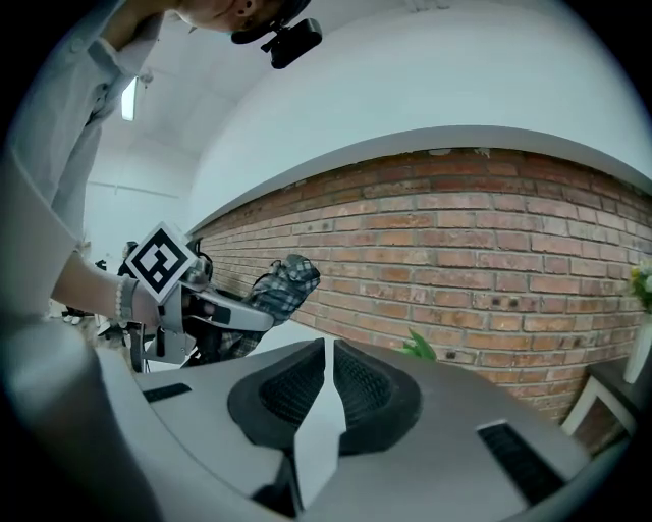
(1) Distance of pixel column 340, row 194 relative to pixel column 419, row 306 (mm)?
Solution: 523 mm
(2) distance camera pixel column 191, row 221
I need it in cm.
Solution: 200.3 cm
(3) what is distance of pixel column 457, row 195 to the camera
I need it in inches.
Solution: 15.1 in
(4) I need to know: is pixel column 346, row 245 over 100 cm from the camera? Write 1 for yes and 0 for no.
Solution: 0
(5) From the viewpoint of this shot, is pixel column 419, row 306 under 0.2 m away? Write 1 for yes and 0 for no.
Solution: 0
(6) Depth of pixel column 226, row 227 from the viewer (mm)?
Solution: 1376 mm
